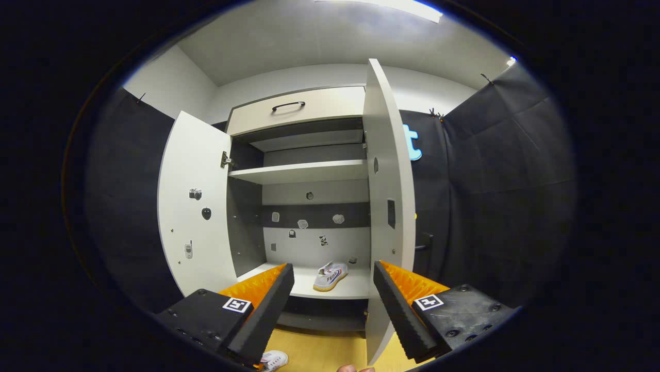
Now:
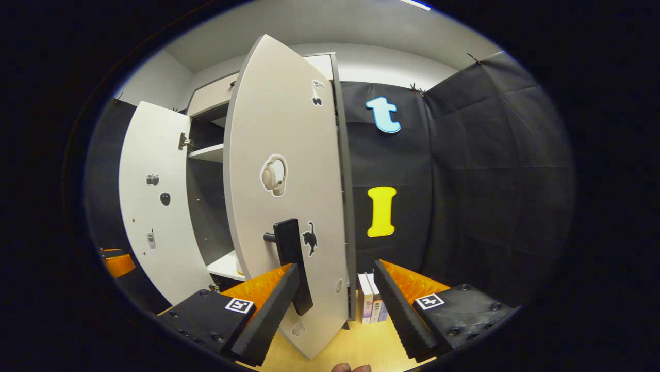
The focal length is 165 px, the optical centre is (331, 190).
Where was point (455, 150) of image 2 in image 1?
[471, 174]
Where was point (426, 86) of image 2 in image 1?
[444, 110]
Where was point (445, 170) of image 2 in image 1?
[462, 194]
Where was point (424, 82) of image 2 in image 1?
[442, 105]
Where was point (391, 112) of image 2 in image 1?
[412, 140]
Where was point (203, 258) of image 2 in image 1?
[235, 270]
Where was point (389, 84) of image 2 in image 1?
[410, 110]
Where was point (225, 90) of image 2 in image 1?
[267, 113]
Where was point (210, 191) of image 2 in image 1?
[245, 209]
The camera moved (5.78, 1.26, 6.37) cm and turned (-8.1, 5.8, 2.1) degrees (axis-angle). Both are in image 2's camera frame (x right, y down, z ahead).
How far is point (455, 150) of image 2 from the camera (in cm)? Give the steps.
Match in image 1: (471, 174)
Lens distortion: too large to triangulate
Depth ~ 68.5 cm
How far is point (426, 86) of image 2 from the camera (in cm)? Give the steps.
Match in image 1: (444, 110)
Lens distortion: too large to triangulate
Depth ~ 89.5 cm
